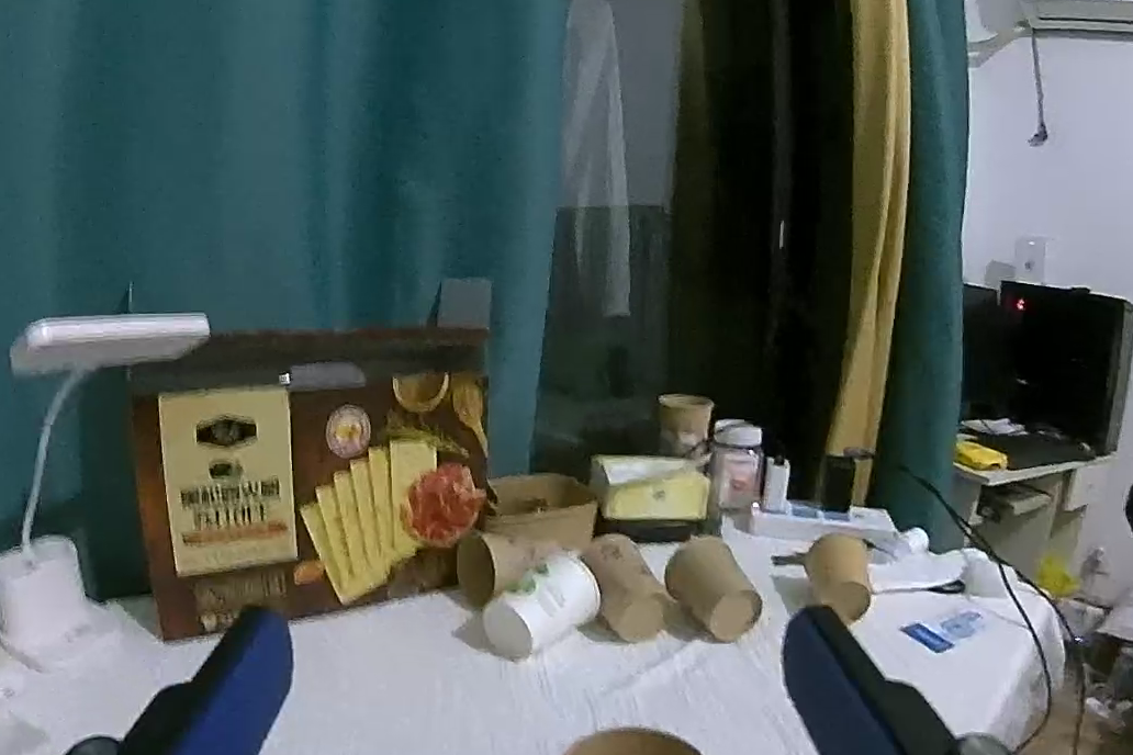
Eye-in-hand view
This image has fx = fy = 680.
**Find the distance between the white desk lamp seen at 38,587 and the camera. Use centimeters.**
44.1 cm

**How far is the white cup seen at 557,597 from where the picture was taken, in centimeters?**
54.9 cm

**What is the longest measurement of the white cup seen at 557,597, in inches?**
4.2 in

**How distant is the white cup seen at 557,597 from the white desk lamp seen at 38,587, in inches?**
17.5 in

